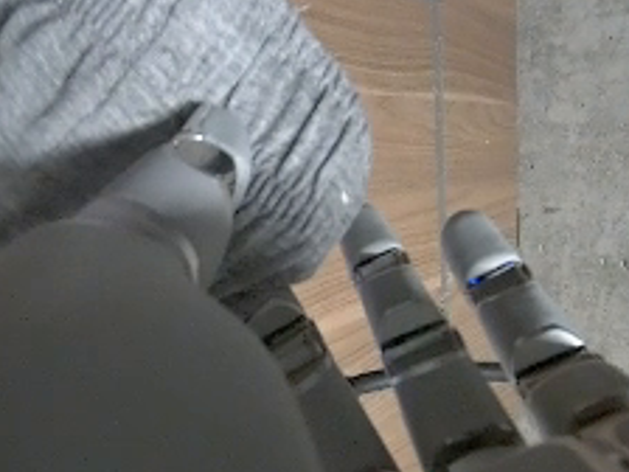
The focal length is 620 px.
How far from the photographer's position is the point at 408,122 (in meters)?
0.66

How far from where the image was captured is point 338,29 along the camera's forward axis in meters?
0.56

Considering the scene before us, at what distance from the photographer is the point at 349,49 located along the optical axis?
573mm

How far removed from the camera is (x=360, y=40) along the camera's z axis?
58.8cm
